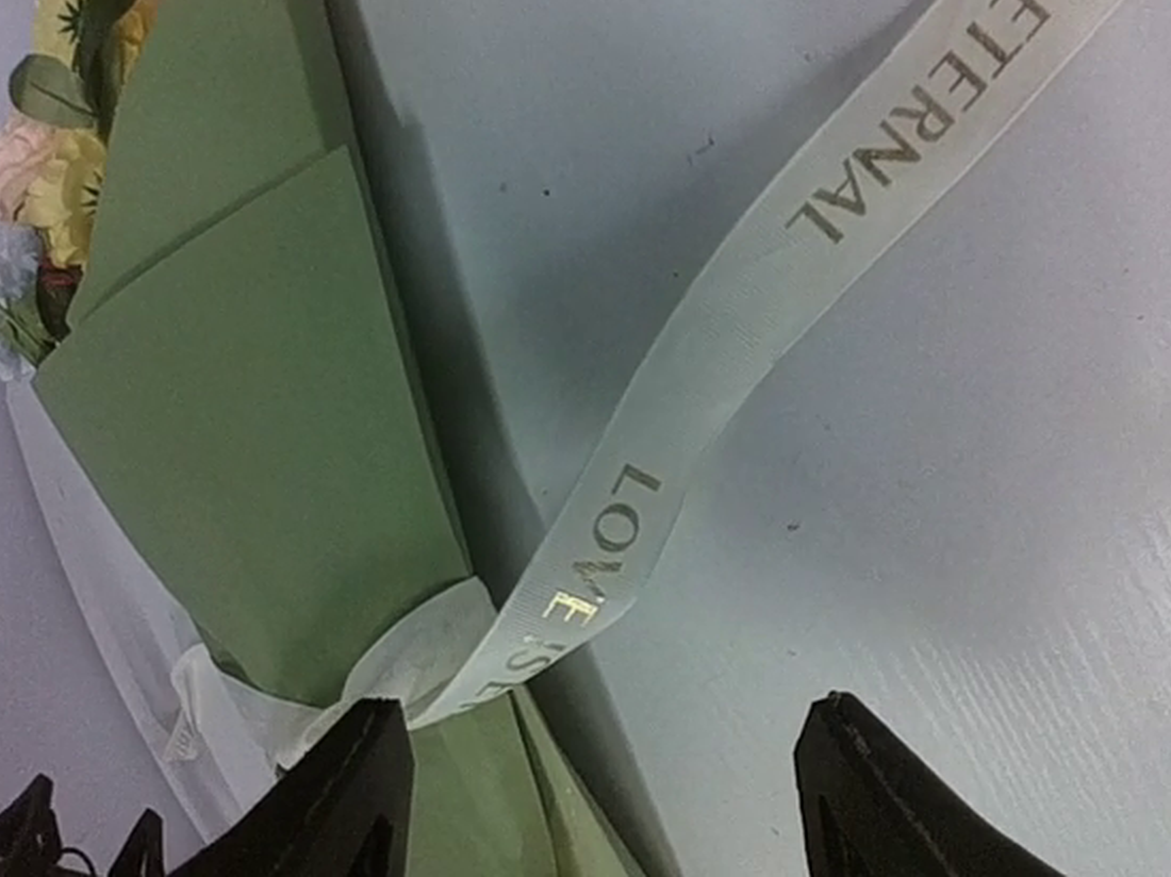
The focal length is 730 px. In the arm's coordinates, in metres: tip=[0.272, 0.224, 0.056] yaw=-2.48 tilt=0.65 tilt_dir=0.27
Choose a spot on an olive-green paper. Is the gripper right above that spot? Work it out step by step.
Olive-green paper: at (226, 388)
Going straight down, the gripper lands at: (792, 554)
Gap right in the picture: about -0.138 m
Gap up in the picture: about 0.026 m
Picture right, in the arm's axes = (cos(yaw), sin(yaw)) = (cos(-2.48), sin(-2.48)) = (-0.789, -0.614)
Picture up, in the arm's axes = (-sin(yaw), cos(yaw)) = (0.614, -0.789)
Move = gap right * picture right + gap up * picture up = -0.138 * (-0.789, -0.614) + 0.026 * (0.614, -0.789) = (0.125, 0.064) m
New position = tip + move = (0.272, 0.224) + (0.125, 0.064) = (0.397, 0.288) m
Distance to move = sqrt(0.125^2 + 0.064^2) = 0.140 m
Lined up (within 0.02 m)? 0.140 >= 0.02, so no
